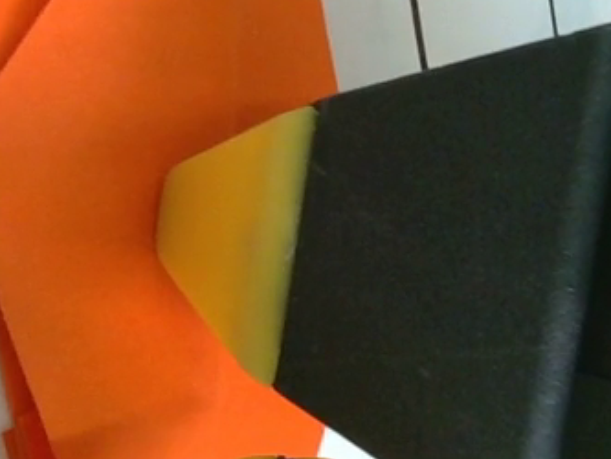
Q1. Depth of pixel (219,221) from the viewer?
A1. 0.100 metres

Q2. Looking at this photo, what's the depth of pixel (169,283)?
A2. 0.126 metres

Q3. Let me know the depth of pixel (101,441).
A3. 0.114 metres

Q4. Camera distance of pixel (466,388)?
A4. 0.083 metres

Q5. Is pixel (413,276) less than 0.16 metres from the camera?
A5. Yes

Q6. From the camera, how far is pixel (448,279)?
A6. 0.083 metres

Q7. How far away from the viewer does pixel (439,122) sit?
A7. 0.083 metres

